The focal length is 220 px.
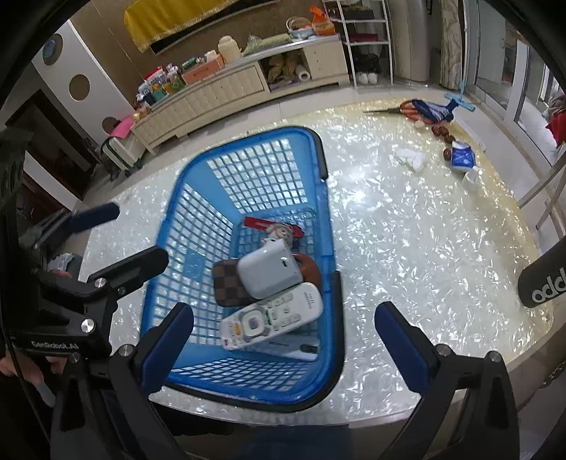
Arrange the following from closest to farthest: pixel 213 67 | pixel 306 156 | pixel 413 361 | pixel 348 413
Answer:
1. pixel 413 361
2. pixel 348 413
3. pixel 306 156
4. pixel 213 67

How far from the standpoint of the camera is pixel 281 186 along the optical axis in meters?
0.30

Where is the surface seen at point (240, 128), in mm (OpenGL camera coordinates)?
(-310, 791, -1404)

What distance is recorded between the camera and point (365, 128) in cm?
42.2

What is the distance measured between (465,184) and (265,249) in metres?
0.37

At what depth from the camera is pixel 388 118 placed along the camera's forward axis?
41.4cm

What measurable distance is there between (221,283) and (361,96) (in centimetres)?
164.5

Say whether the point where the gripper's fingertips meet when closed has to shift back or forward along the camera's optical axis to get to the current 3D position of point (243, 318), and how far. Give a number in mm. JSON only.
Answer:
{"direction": "forward", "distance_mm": 112}

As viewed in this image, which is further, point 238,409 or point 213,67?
point 213,67

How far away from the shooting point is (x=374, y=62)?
48.36 inches

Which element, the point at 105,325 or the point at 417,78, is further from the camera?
the point at 417,78

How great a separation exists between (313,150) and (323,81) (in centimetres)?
162.0

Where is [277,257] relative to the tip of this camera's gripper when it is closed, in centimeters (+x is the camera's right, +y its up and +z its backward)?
(-0.8, 1.6, -10.7)

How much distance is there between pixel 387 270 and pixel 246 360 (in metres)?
0.22

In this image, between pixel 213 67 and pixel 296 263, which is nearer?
pixel 296 263

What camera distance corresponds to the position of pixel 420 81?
1174mm

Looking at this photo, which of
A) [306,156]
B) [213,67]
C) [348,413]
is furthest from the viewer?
[213,67]

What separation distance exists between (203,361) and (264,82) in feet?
5.47

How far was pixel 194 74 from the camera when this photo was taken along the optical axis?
3.488 ft

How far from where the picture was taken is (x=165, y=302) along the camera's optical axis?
203 mm

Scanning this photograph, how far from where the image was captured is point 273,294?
237 millimetres

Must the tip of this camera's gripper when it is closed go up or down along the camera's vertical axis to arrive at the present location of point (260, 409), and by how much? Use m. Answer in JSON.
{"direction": "down", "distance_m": 0.074}

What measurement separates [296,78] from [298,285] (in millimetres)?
1752

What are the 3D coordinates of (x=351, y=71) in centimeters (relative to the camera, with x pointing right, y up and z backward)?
(55.9, 136.8, -132.4)

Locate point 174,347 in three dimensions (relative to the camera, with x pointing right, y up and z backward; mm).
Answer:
(-49, -49, -80)

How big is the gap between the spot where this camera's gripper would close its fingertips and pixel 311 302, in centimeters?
9.6

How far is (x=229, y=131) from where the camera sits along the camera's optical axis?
142.5 centimetres
